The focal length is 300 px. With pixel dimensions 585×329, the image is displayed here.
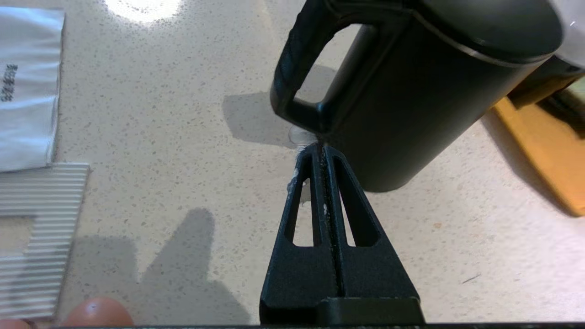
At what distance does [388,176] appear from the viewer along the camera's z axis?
287mm

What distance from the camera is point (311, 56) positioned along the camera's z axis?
7.60 inches

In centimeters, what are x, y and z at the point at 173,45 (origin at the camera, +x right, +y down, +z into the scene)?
(-14.1, -14.6, 34.8)

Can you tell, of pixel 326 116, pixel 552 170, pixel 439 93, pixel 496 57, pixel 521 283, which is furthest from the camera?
pixel 552 170

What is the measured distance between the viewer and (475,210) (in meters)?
0.332

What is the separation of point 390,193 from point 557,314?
206mm

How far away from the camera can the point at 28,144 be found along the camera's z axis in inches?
10.18

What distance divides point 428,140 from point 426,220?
118mm

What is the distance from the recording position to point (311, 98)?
35.0 cm

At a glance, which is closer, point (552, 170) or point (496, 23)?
point (496, 23)

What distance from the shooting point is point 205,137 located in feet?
0.999

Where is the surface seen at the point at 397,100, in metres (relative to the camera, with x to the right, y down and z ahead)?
(0.076, -0.047, 0.209)

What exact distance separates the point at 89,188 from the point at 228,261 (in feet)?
0.460

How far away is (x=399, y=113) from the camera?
217 millimetres

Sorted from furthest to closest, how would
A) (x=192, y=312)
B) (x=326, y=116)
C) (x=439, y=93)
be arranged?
1. (x=326, y=116)
2. (x=192, y=312)
3. (x=439, y=93)

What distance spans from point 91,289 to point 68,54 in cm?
24.9

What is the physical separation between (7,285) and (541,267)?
0.498m

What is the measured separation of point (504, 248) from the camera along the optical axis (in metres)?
0.318

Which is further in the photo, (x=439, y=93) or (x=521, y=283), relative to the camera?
(x=521, y=283)

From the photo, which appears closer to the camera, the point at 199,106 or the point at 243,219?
the point at 243,219

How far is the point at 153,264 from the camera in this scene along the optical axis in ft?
0.799

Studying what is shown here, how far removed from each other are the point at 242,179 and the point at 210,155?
0.042 meters

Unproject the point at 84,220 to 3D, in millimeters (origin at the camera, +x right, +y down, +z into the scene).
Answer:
(-178, 46, 248)
